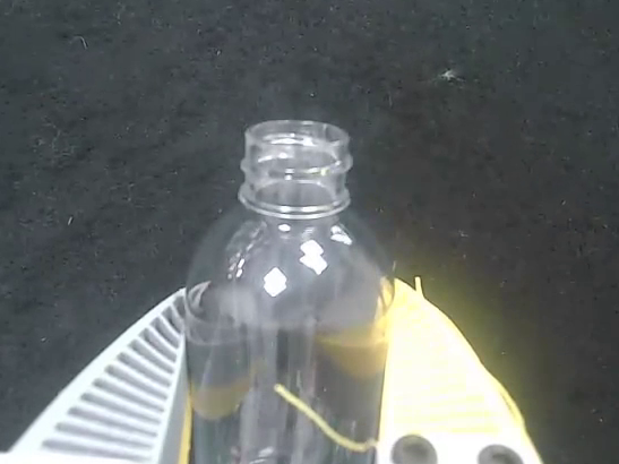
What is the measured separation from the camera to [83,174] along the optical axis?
0.199 meters

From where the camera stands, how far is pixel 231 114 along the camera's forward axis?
22.6 centimetres

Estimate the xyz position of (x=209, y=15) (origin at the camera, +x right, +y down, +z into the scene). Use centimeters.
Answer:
(-4.8, -10.4, 24.4)

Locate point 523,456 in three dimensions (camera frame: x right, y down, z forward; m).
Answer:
(0.032, 0.033, 0.079)

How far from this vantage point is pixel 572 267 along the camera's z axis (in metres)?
0.241

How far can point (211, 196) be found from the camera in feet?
0.686

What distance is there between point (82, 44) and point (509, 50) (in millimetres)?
220

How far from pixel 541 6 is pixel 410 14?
0.290 ft

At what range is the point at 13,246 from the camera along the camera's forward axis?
0.599 ft

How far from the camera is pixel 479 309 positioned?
0.221 metres

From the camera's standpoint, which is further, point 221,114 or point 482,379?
point 221,114

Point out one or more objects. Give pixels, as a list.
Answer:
- uncapped clear bottle (294, 217)

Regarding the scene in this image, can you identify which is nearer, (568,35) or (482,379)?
(482,379)

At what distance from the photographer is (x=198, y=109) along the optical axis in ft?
0.733

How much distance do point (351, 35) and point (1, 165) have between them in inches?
6.75

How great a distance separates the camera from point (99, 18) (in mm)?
228

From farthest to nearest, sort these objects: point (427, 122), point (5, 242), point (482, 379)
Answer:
point (427, 122)
point (5, 242)
point (482, 379)

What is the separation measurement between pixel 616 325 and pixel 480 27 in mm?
167
